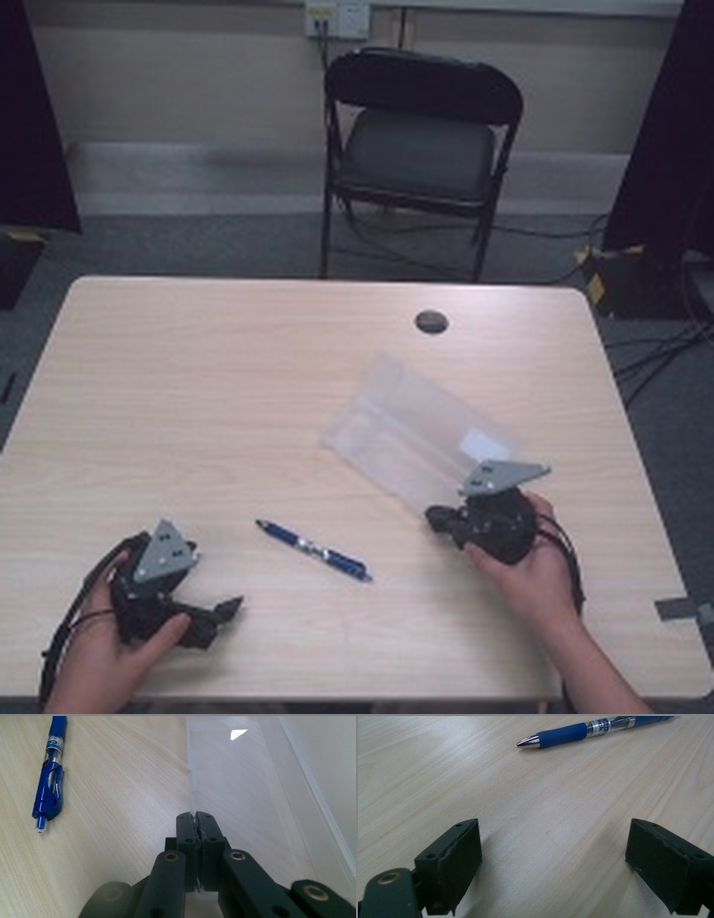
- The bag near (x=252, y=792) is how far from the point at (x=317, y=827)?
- 4.6cm.
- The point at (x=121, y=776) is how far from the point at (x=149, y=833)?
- 5.8cm.
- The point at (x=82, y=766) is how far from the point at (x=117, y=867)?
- 9.8cm.
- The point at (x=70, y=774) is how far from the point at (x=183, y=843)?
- 12.8cm.
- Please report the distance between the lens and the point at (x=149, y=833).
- 12.0cm.
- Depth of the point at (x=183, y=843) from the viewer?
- 7.5cm.
